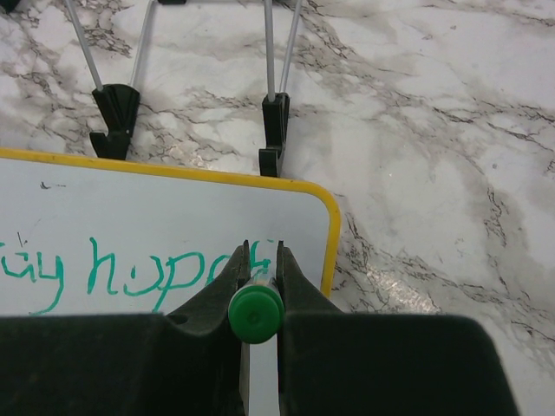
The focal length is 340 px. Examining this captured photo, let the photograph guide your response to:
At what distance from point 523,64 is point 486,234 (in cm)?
13.7

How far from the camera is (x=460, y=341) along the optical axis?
0.038 metres

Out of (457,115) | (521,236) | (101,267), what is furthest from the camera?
(457,115)

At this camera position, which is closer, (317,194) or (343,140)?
(317,194)

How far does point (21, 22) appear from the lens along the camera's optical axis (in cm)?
35.9

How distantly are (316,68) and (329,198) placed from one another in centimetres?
16.0

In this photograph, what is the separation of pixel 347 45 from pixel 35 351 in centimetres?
30.6

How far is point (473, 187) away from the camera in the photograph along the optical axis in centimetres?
24.8

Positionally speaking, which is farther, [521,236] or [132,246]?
[521,236]

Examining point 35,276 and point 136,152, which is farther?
point 136,152

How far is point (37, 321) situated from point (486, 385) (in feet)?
0.164

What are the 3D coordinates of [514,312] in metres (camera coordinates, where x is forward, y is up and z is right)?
(0.229, -0.070, 0.160)

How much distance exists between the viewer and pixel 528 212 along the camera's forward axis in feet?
0.783

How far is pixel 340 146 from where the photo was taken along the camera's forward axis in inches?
10.70

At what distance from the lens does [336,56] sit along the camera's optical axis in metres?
0.287

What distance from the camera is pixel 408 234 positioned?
9.85 inches

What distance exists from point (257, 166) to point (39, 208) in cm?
15.2

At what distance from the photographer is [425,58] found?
273 millimetres

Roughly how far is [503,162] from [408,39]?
0.125 metres

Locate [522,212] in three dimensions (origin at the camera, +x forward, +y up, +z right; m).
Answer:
(0.239, -0.002, 0.172)

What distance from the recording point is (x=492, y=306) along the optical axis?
0.760ft

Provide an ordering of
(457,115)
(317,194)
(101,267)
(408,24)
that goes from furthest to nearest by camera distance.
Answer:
1. (408,24)
2. (457,115)
3. (101,267)
4. (317,194)

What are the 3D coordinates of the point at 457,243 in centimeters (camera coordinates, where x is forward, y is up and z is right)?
(24.3, -2.4, 12.8)
